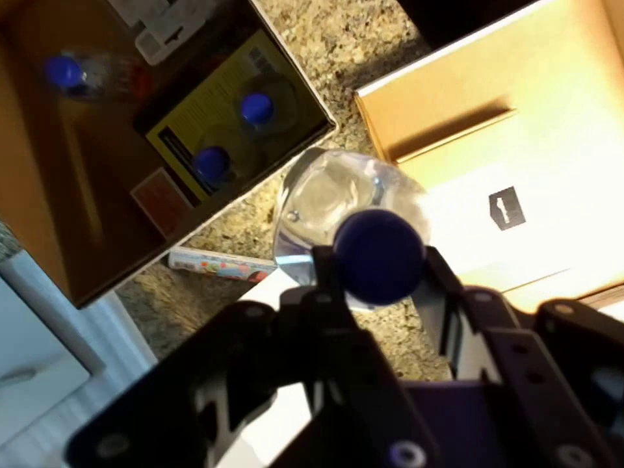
From the lens, the yellow package at column 210, row 116 is about sixty-three centimetres away.
The depth of the open cardboard tray at column 523, row 98 is sixty-three centimetres.
Checking point column 495, row 57 against point column 415, row 346, the one with less depth is point column 495, row 57.
In camera coordinates, point column 133, row 63 has a depth of sixty centimetres.
